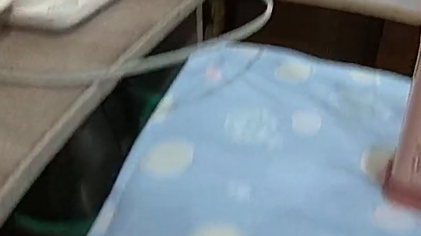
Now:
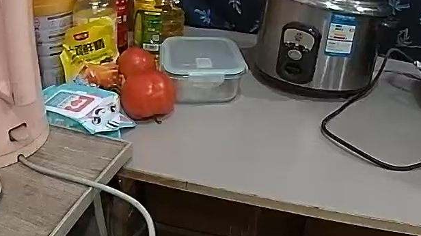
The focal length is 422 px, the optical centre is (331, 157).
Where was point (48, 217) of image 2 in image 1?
[171, 1]
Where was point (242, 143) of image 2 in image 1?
out of view
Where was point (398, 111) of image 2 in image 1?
out of view
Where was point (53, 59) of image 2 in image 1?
out of view
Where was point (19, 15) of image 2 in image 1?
out of view
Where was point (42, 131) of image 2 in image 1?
out of view
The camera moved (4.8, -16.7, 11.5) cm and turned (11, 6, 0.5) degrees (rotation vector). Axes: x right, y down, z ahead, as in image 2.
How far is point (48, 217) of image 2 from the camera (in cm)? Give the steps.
Match in image 1: (171, 1)
Lens distortion: too large to triangulate
Depth ≈ 37.0 cm
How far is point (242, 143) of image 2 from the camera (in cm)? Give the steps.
Match in image 1: out of view, so can't triangulate
Depth ≈ 61.6 cm
